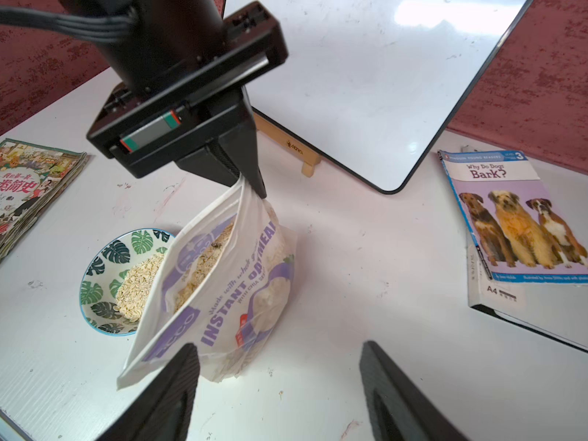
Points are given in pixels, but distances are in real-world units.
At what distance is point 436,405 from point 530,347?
0.152 metres

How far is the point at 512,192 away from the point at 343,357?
1.242 ft

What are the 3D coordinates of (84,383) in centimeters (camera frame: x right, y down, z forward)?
(-24.1, 17.4, 27.0)

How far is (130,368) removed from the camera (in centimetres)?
11.1

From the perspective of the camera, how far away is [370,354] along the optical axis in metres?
0.090

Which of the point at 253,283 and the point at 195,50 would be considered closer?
the point at 195,50

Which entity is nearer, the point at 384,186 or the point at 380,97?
the point at 380,97

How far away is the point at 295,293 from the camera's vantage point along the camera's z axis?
1.135 feet

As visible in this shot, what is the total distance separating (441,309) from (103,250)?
45.0 centimetres

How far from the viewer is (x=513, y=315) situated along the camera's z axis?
1.121 ft

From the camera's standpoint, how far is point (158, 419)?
65mm

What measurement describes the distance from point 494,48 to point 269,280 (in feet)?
1.079

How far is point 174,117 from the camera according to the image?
0.110 m

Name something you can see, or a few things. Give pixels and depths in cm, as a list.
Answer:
- small wooden easel (303, 153): 41.1 cm
- flat pale box (557, 305): 35.5 cm
- thin paperback about dogs (516, 217): 41.1 cm
- breakfast bowl (96, 267): 28.7 cm
- white tabletop (368, 267): 37.6 cm

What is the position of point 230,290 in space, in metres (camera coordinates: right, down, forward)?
(-0.043, 0.043, 0.163)

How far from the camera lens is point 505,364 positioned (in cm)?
32.7

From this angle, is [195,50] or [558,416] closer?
[195,50]

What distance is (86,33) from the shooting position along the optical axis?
0.085 meters
